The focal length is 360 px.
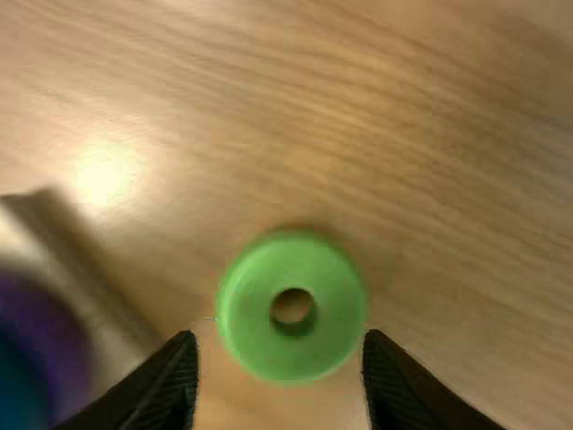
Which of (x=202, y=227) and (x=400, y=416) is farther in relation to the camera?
(x=202, y=227)

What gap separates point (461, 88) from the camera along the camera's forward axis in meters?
0.132

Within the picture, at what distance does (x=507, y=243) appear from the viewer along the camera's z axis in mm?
144

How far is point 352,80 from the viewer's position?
0.131 meters

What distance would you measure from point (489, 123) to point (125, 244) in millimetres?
147

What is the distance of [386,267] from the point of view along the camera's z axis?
0.145 m

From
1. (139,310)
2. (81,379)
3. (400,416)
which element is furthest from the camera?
(139,310)

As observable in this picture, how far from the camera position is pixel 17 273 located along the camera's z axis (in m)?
0.119

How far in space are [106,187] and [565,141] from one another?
176 mm

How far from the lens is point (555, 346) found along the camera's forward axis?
0.505 ft

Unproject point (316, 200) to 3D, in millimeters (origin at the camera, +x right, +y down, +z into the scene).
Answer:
(11, -5, 138)

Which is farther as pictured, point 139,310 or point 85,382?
point 139,310

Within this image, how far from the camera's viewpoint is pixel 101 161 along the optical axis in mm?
133

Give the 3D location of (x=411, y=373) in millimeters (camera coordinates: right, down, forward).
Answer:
(24, 30, 68)

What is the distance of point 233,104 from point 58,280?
0.089 m

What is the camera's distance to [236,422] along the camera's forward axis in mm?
156

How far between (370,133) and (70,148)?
112 mm

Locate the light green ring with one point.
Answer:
(248, 315)
